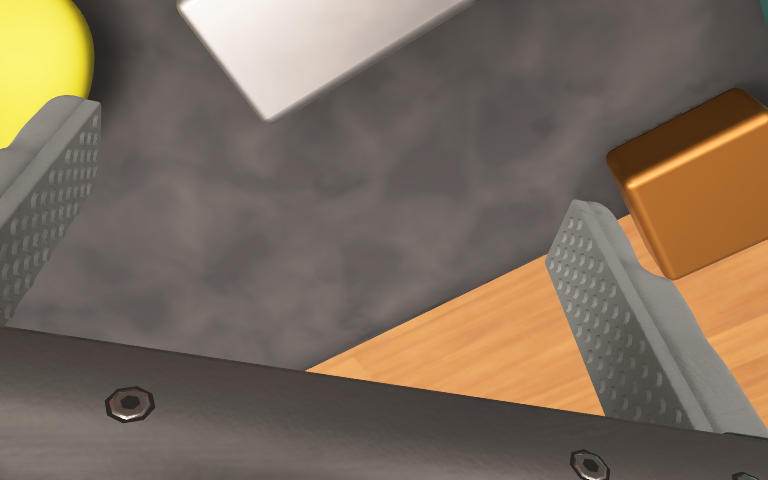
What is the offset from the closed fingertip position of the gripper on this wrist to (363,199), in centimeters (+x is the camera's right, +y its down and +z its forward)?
(-0.2, -1.1, 23.8)

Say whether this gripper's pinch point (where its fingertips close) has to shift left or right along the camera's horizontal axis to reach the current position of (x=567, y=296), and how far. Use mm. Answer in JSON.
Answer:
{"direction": "right", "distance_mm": 53}

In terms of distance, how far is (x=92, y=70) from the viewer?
0.32m

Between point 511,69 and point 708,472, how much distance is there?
1.001 feet

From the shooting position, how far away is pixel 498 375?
160.0cm

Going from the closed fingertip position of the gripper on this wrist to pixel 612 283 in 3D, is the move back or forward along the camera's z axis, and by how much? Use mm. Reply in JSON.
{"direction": "back", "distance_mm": 23}

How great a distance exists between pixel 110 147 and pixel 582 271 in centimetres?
30.2

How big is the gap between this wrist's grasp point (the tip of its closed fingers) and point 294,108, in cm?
16.3

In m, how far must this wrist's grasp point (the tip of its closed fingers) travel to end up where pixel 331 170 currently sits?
0.23

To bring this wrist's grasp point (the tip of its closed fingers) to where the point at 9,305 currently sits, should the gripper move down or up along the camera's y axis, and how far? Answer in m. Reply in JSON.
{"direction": "down", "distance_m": 0.024}

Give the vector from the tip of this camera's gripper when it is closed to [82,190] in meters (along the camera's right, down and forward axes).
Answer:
(-0.054, 0.002, -0.018)

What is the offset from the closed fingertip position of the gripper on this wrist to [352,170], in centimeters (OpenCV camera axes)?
(-0.8, -2.7, 22.7)

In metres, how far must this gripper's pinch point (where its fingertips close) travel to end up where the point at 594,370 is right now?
0.07

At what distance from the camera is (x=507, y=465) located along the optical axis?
7.5 cm

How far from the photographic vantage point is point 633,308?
13.2 centimetres

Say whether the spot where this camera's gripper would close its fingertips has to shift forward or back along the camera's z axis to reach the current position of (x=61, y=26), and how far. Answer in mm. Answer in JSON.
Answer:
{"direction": "forward", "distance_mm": 139}

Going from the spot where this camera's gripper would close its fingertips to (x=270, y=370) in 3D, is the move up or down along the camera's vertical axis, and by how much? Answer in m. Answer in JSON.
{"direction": "down", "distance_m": 0.027}

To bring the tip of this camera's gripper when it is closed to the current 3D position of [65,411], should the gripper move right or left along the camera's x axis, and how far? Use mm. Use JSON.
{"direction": "left", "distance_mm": 21}

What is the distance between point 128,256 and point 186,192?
6.1 centimetres

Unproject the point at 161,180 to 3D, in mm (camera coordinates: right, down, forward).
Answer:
(-127, -34, 390)
